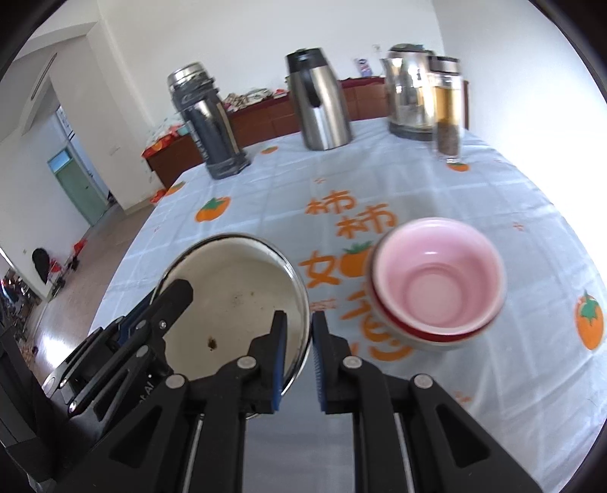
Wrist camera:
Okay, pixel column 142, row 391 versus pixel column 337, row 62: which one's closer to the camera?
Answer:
Pixel column 142, row 391.
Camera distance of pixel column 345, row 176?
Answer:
409 mm.
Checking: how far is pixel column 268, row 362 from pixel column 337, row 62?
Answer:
2622 mm.
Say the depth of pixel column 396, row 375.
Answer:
176 mm.
